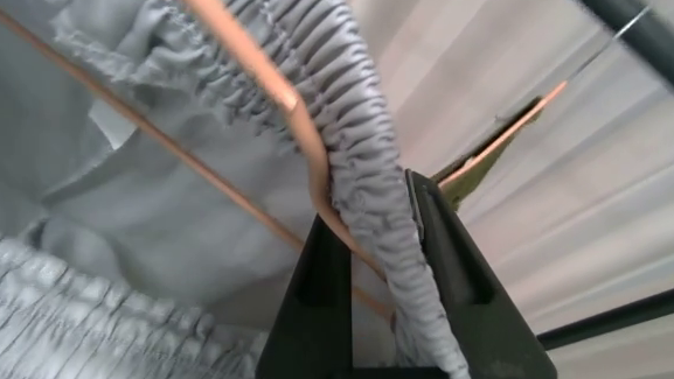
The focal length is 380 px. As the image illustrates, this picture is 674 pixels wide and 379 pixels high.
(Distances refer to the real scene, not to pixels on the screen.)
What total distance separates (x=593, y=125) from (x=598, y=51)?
17.9 centimetres

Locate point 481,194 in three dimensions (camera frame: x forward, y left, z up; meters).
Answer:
(1.094, -0.429, -0.014)

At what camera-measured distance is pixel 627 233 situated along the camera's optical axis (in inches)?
38.85

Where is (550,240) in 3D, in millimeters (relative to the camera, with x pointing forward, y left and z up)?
(1098, -645, -155)

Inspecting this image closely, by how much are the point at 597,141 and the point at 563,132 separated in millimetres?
82

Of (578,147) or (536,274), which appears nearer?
(578,147)

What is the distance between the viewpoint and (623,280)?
1059 millimetres

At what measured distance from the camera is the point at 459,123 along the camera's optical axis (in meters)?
1.025

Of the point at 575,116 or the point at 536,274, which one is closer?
the point at 575,116

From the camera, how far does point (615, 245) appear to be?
1.019 m

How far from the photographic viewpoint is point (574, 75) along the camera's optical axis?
839 mm

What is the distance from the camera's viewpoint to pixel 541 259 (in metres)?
1.145

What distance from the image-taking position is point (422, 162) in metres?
1.143

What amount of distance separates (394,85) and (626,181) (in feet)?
2.136

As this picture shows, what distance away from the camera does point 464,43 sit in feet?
2.982

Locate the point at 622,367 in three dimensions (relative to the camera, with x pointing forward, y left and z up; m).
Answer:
(1.252, -1.006, -0.631)

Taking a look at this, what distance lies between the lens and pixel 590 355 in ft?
4.161

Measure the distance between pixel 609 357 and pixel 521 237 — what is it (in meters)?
0.588

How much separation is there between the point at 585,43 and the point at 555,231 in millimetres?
534

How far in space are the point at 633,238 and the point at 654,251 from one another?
0.065m
